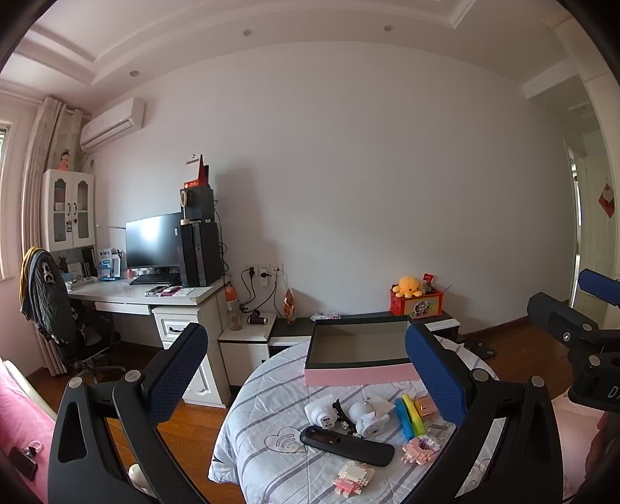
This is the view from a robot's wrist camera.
The spot at pixel (244, 315) to the spot at pixel (290, 241), how far? [m] Leave out the unit.
0.60

The spot at pixel (105, 229) to the spot at pixel (468, 277), how far? [m] Leave out the unit.
3.16

The spot at pixel (455, 345) to the spot at pixel (363, 53), how far? [m] Leave out the unit.
2.07

Where along the depth axis is the spot at pixel (363, 53), counting from the camera? [m] Leave out the unit.
1.38

